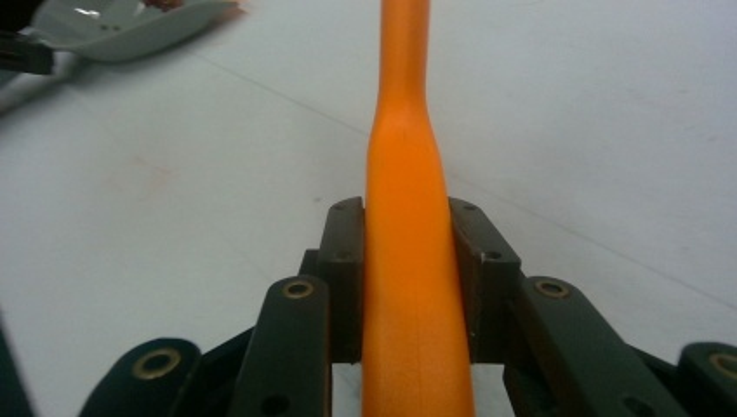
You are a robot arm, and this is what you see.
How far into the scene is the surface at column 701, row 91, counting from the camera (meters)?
It's 0.174 m away.
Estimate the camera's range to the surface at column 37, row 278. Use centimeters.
That's 21.3 cm.
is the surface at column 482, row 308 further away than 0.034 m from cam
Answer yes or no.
Yes.
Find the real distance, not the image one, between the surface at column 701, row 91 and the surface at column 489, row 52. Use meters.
I'd say 0.104 m.
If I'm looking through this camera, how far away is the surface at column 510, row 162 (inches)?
7.0 in from the camera.
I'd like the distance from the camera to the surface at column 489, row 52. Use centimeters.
It's roughly 22.4 cm from the lens.
